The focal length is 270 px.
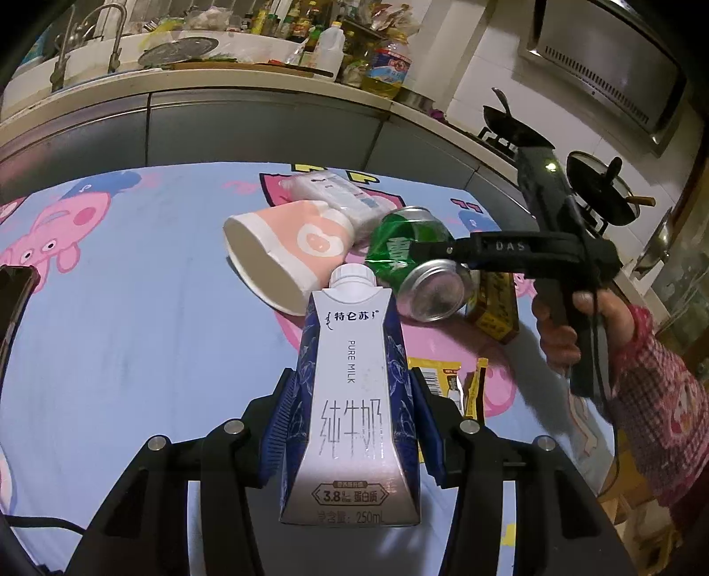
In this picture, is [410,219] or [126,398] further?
[410,219]

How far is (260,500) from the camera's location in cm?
11.2

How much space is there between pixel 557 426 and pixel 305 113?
2.802 feet

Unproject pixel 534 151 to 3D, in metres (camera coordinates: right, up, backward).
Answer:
(0.143, 0.118, -0.149)

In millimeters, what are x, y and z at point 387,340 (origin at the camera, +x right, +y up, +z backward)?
(16, -16, -116)

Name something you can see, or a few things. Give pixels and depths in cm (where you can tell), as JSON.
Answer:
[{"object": "can", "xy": [399, 248], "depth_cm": 20.8}, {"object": "cartoon tablecloth", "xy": [132, 332], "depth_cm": 13.8}, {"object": "phone", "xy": [13, 301]}, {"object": "wrapped tissue pack", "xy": [332, 194], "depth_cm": 25.6}, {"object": "yellow-brown box", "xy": [496, 305], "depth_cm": 24.8}, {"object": "pink paper cup", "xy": [288, 248], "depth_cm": 17.8}]

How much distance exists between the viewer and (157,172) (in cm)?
25.5

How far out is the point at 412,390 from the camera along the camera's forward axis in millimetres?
102

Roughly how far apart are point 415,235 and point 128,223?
0.893 ft

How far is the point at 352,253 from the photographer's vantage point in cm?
26.0

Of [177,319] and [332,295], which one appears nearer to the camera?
[332,295]

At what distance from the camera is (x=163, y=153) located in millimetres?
423

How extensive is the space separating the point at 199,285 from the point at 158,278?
37 mm

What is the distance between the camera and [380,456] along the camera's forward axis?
76mm

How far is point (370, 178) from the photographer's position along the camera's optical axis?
0.410m

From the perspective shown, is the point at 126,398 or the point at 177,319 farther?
the point at 177,319

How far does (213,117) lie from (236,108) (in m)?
0.060

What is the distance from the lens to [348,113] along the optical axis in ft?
2.300
